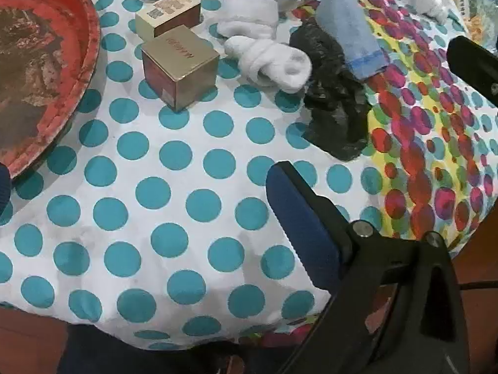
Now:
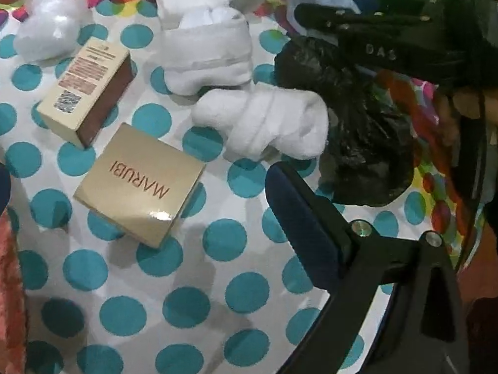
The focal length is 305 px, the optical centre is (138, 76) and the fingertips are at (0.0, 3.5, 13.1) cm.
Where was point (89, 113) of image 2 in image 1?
[165, 22]
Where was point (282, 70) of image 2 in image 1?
[292, 41]
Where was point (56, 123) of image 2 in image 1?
[143, 23]
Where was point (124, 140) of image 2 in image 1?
[179, 31]
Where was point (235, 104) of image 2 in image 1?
[248, 41]
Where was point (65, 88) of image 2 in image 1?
[156, 7]
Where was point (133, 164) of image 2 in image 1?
[180, 41]
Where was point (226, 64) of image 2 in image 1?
[254, 22]
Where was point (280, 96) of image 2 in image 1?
[279, 45]
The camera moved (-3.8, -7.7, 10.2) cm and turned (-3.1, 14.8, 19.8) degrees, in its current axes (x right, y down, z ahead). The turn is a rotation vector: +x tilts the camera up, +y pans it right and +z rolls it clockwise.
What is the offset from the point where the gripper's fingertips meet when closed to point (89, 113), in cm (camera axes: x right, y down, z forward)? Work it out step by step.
Match in image 1: (165, 22)
Lens distortion: small
Without the rotation = (165, 22) rotated by (3.1, -14.8, -19.8) degrees = (63, 12)
Disparity in y = 12 − 113 = -101 px
Pixels from centre = 12 − 76 = -64 px
Depth = (focal length × move down − pixels from centre × move ahead) ÷ disparity = (305 × (-7.7) − (-64) × 10.2) ÷ (-101) = (-2348.5 − (-652.8)) ÷ (-101) = -1695.7 ÷ (-101) = 16.8 cm
Right of the camera = (x − centre x) × depth ÷ focal length = (89 − 138) × 16.8 ÷ 305 = -2.7 cm
Down from the camera = (y − centre y) × depth ÷ focal length = (113 − 76) × 16.8 ÷ 305 = 2.0 cm
Offset = (right, down, depth) − fingertips = (-2.7, 2.0, 16.8) − (0.0, 3.5, 13.1) = (-2.7, -1.5, 3.7) cm
Between the fingers? no
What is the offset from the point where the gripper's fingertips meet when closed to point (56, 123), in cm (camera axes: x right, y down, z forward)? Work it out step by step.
Match in image 1: (143, 23)
Lens distortion: small
Without the rotation = (143, 23) rotated by (3.1, -14.8, -19.8) degrees = (41, 19)
Disparity in y = 19 − 123 = -104 px
Pixels from centre = 19 − 76 = -57 px
Depth = (focal length × move down − pixels from centre × move ahead) ÷ disparity = (305 × (-7.7) − (-57) × 10.2) ÷ (-104) = (-2348.5 − (-581.4)) ÷ (-104) = -1767.1 ÷ (-104) = 17.0 cm
Right of the camera ≈ -4.7 cm
Down from the camera ≈ 2.8 cm
Offset = (right, down, depth) − fingertips = (-4.7, 2.8, 17.0) − (0.0, 3.5, 13.1) = (-4.7, -0.7, 3.9) cm
Between the fingers? no
